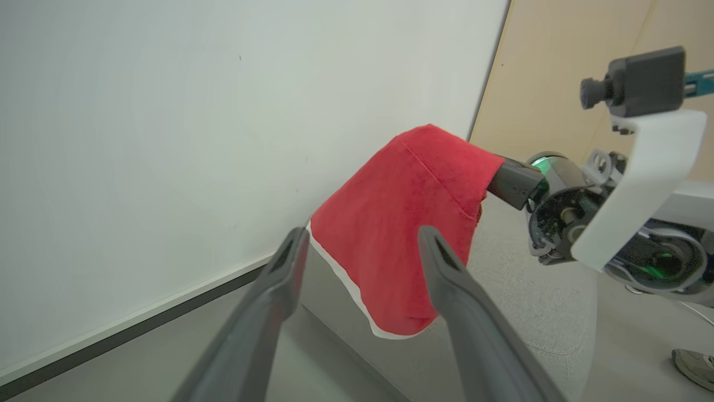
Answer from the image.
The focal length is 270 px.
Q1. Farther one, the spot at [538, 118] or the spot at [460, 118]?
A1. The spot at [460, 118]

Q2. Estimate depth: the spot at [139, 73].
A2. About 44.7 centimetres

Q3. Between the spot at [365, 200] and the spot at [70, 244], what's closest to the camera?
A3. The spot at [365, 200]

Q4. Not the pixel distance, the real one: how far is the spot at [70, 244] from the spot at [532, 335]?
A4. About 77.4 centimetres

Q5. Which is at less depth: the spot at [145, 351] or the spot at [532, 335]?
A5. The spot at [532, 335]

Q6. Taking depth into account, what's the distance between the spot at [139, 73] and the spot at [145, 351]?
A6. About 59.6 centimetres

